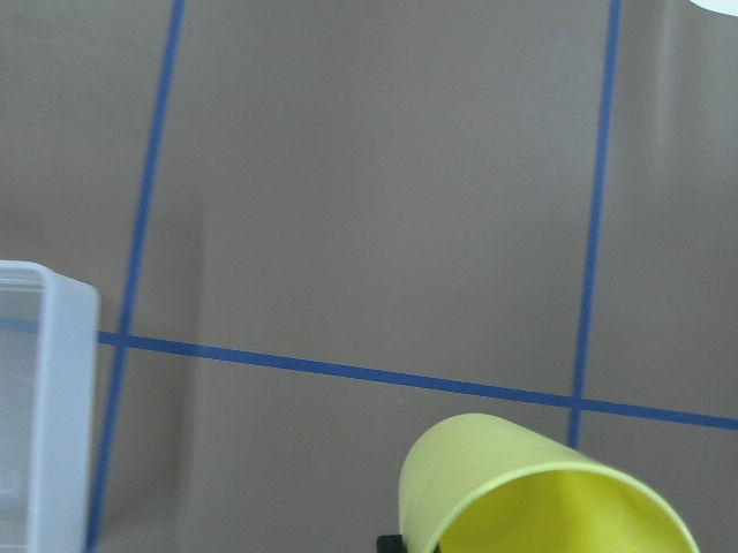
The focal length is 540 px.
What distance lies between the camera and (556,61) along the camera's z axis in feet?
1.650

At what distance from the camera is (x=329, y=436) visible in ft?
1.514

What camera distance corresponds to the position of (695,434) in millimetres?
495

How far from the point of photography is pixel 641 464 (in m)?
0.488

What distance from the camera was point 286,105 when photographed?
0.475 meters

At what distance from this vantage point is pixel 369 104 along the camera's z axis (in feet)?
1.584

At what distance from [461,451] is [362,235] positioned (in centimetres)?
30.3

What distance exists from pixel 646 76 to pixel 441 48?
0.200 m

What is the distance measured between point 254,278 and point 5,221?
0.211 metres

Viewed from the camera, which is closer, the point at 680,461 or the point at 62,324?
the point at 62,324

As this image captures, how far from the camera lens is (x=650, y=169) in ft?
1.658

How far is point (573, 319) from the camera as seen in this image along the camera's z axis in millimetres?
490

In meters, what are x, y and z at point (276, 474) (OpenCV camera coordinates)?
(-0.079, 0.165, 0.455)

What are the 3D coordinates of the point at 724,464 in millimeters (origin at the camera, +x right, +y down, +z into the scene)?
(330, 173, 496)

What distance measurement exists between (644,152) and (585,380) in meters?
0.222

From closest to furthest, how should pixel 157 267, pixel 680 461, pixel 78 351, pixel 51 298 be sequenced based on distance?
pixel 51 298 < pixel 78 351 < pixel 157 267 < pixel 680 461

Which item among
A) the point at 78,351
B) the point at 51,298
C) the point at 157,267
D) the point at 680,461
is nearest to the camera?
the point at 51,298

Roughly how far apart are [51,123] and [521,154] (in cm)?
41.3

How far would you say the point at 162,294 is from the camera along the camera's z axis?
0.456 meters

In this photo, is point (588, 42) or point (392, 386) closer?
point (392, 386)

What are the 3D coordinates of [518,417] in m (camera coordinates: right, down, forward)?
(0.133, 0.123, 0.478)

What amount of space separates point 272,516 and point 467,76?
426mm

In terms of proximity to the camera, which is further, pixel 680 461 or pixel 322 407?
pixel 680 461
